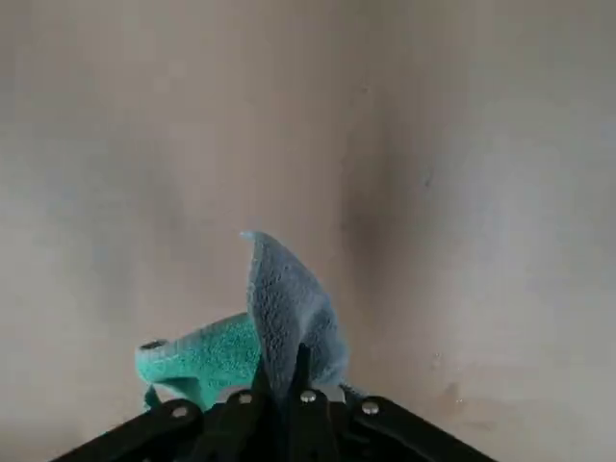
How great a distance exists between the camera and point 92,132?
0.300 metres

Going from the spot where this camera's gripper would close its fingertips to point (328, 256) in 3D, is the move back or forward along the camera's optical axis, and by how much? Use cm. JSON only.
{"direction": "forward", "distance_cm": 18.4}

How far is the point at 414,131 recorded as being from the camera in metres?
0.320

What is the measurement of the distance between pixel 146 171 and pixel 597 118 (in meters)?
0.397

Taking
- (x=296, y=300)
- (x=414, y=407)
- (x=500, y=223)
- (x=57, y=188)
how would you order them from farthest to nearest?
(x=414, y=407)
(x=500, y=223)
(x=57, y=188)
(x=296, y=300)

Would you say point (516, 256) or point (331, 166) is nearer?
point (331, 166)

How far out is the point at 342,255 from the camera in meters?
0.341

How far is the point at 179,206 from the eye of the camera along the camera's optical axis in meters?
0.319

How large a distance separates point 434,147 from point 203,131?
198mm

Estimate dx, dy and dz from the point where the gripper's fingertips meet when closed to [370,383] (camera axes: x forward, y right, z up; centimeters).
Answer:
(21.8, 7.0, -9.8)

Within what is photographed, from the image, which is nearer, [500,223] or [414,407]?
[500,223]

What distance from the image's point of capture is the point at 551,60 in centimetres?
31.6

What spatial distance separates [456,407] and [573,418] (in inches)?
5.32

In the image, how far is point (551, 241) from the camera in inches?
13.93

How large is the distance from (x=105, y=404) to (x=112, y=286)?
12.2 cm

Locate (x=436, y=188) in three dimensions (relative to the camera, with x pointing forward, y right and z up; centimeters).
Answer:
(33.3, 11.4, 4.0)

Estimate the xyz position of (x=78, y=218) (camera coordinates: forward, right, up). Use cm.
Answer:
(31.4, -19.6, 1.1)

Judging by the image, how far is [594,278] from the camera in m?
0.367

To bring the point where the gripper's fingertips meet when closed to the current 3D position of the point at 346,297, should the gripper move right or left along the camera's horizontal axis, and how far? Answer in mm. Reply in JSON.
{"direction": "right", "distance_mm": 44}

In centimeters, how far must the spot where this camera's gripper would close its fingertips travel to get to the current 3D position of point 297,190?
19.1

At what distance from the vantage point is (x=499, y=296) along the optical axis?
36.3cm

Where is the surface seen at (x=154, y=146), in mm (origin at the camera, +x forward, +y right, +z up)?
(306, -128, 71)

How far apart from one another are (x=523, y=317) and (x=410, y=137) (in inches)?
8.48

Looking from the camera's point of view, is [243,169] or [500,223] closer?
[243,169]

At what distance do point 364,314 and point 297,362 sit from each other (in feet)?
0.757

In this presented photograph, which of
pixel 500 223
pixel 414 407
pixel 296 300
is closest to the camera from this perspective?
pixel 296 300

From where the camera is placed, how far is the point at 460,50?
30.8 cm
